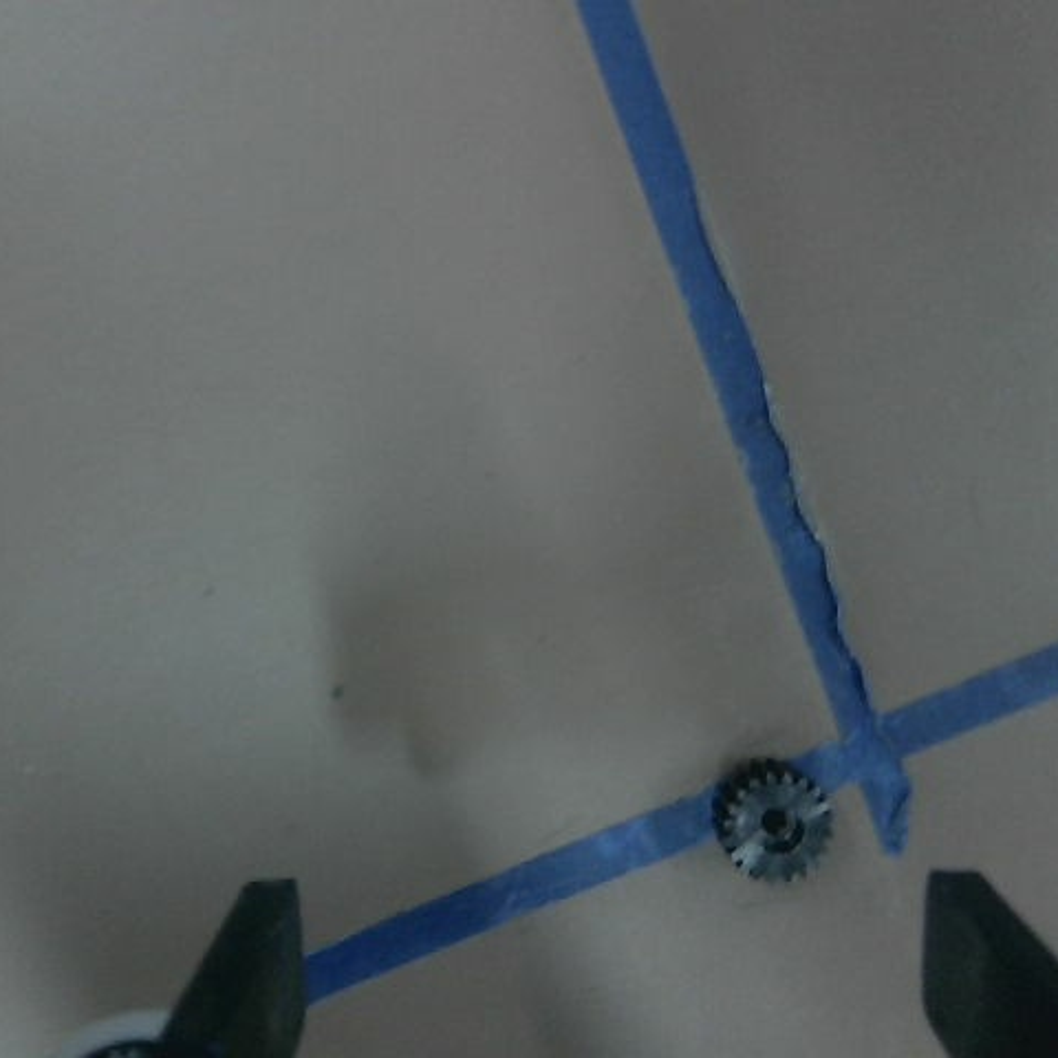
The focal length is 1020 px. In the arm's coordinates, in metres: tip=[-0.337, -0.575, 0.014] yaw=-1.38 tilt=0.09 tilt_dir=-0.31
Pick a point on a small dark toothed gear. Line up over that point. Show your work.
Small dark toothed gear: pixel (772, 816)
Going straight down, the gripper lands at: (582, 820)
Gap right in the picture ≈ 0.037 m
Gap up in the picture ≈ 0.000 m
Picture right, in the arm's axes = (cos(yaw), sin(yaw)) = (cos(-1.38), sin(-1.38)) = (0.190, -0.982)
Picture up, in the arm's axes = (-sin(yaw), cos(yaw)) = (0.982, 0.190)
Move = gap right × picture right + gap up × picture up = 0.037 × (0.190, -0.982) + 0.000 × (0.982, 0.190) = (0.007, -0.036) m
New position = tip + move = (-0.337, -0.575) + (0.007, -0.036) = (-0.330, -0.611) m
Distance to move = √(0.007² + (-0.036)²) = 0.037 m
Lined up before moving (within 0.02 m)? 0.037 ≥ 0.02, so no
